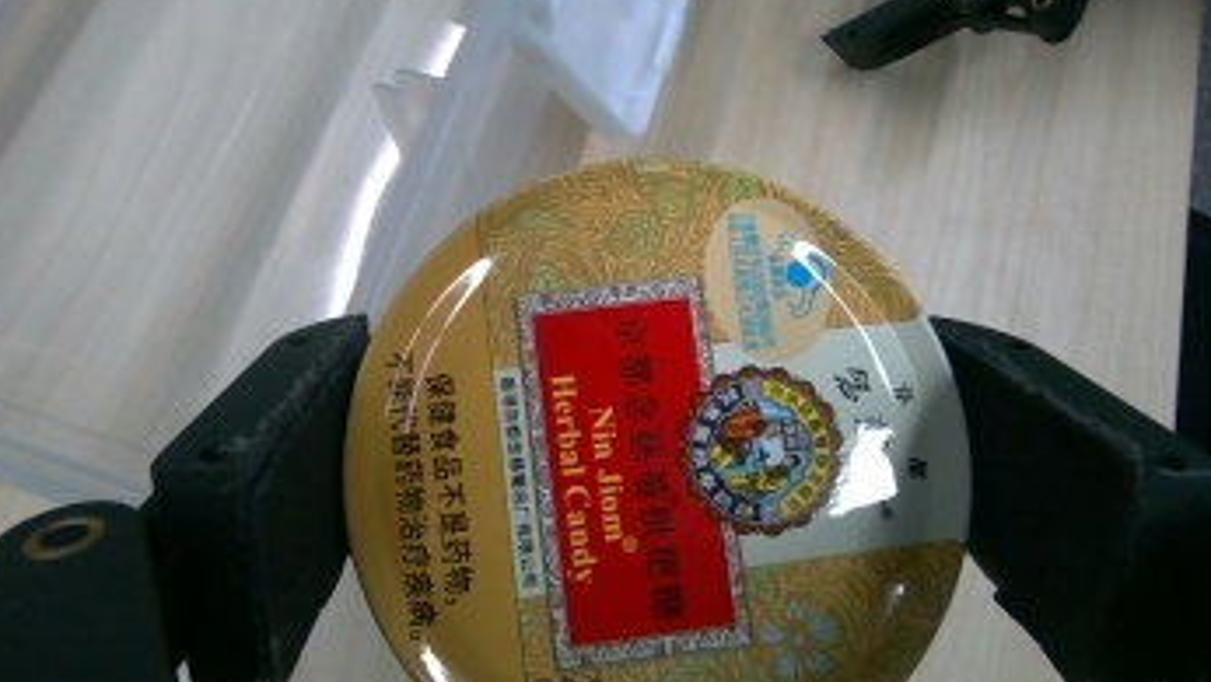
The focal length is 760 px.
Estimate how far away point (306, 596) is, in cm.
7.6
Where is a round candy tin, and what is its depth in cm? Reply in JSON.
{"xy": [656, 463], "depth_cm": 8.0}
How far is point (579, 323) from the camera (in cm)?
8.2
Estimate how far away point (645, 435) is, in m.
0.081
